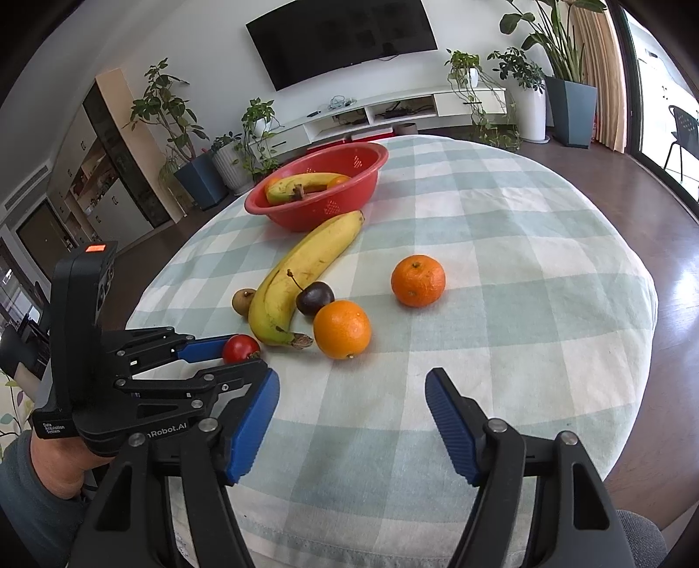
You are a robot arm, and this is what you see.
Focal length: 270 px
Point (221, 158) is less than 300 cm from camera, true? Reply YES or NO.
YES

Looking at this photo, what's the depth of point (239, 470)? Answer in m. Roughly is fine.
Depth: 0.06 m.

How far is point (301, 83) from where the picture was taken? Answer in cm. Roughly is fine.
Estimated at 164 cm.

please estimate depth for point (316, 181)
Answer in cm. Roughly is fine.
Somewhere near 34 cm.

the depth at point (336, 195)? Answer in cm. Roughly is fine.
26 cm or so.

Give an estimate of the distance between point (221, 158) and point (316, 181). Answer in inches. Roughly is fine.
Around 86 in, point to point.

